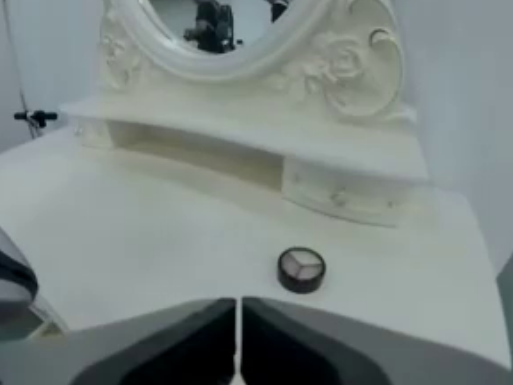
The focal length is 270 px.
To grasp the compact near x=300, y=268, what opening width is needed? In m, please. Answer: 0.046
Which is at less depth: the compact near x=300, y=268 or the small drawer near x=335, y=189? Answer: compact
